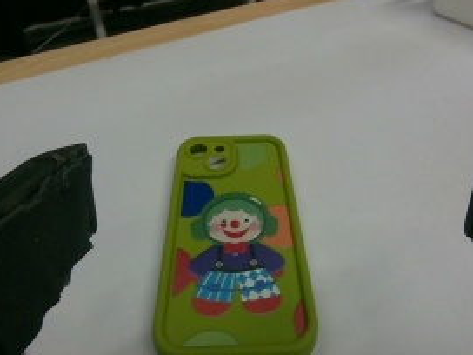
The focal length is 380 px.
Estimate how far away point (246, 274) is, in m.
0.190
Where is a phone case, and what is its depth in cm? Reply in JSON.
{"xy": [235, 300], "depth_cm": 18.0}
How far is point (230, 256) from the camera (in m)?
0.199
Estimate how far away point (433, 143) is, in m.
0.282
